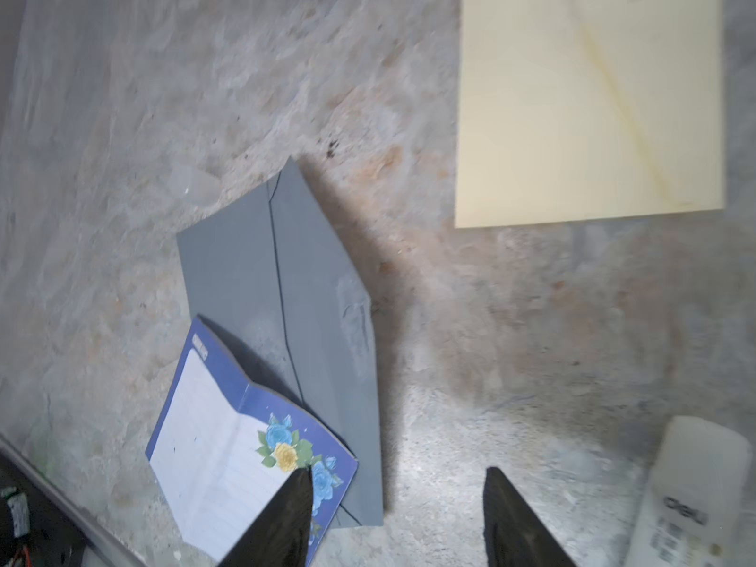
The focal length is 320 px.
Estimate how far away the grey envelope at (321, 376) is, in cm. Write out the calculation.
Physical span ≈ 21.3 cm
Opposite edges: (225, 207), (381, 481)
Span in the image = √((381 − 225)² + (481 − 207)²) = 315 px
Distance = focal length × physical span ÷ span in the image = 320 × 21.3 ÷ 315 = 21.6 cm
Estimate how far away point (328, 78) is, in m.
0.216
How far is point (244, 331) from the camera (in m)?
0.229
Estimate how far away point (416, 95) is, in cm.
19.0
